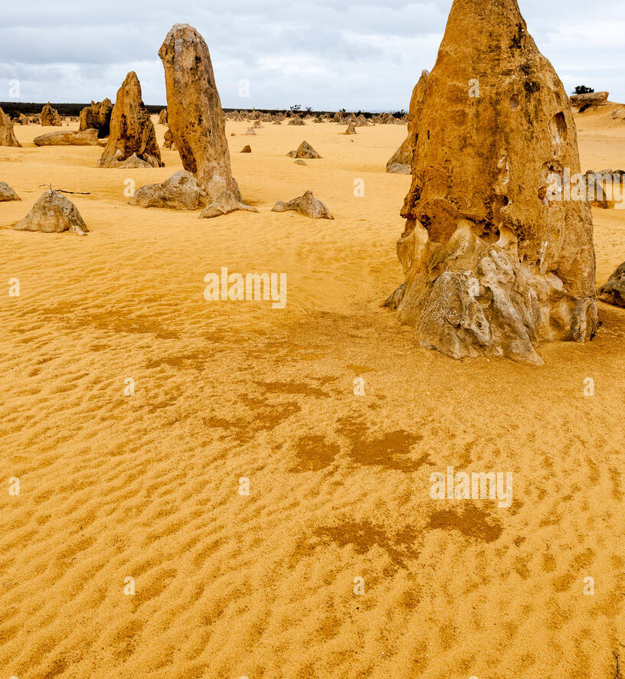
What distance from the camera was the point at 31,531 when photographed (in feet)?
13.5

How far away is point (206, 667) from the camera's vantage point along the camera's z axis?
10.6 feet

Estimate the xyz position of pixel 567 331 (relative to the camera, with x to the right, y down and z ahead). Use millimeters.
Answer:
(3300, -110, 8314)

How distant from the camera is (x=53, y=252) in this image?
418 inches

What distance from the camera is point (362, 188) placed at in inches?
826

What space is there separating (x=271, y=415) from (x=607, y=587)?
3085 mm

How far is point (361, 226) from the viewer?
1466 cm

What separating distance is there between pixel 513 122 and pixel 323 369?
13.0ft

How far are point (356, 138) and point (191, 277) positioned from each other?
36427 mm

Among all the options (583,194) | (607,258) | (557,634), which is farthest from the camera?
(607,258)

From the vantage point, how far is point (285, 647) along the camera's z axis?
134 inches

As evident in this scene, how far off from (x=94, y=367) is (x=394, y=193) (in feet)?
52.7

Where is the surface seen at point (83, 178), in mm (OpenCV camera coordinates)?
(-7907, -5569, 19983)

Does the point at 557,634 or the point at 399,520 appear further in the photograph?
the point at 399,520

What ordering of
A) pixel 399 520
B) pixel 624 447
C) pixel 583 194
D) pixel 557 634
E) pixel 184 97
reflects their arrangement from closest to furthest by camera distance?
pixel 557 634, pixel 399 520, pixel 624 447, pixel 583 194, pixel 184 97

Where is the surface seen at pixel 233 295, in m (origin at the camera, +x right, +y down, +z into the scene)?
(-1.31, -0.73, 9.78)

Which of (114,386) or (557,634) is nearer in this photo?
(557,634)

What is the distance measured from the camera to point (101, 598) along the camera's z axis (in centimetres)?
361

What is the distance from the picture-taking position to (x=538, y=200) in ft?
26.2

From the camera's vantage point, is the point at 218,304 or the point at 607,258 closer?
the point at 218,304

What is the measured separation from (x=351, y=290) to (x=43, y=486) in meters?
6.78

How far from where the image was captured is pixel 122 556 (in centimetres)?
397

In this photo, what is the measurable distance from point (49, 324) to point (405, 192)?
639 inches
